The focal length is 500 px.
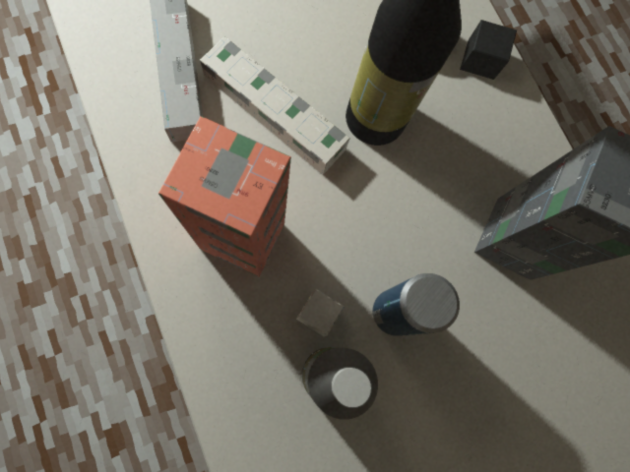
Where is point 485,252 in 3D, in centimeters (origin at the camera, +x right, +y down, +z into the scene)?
(19.3, 1.8, 58.4)

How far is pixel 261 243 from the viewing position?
0.441 meters

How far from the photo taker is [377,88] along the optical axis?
1.644 feet

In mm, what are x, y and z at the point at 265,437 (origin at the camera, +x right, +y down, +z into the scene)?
(-54, 217, 538)

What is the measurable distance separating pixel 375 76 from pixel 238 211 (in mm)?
217

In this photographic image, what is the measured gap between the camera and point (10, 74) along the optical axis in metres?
1.331

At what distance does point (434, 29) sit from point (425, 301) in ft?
0.748

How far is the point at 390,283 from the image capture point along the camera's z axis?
1.921ft

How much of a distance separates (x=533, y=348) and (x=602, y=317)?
9.1 cm

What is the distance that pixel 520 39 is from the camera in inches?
58.18

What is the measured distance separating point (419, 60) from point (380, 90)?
0.068 meters

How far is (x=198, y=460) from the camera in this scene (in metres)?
1.163

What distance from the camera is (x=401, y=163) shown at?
0.619m

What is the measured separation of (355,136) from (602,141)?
0.899 feet

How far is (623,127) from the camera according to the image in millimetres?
1442

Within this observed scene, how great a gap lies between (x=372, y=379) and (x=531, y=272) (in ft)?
0.819

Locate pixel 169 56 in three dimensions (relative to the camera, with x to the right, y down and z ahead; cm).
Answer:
(-17.3, -21.3, 58.3)

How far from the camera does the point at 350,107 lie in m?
0.588
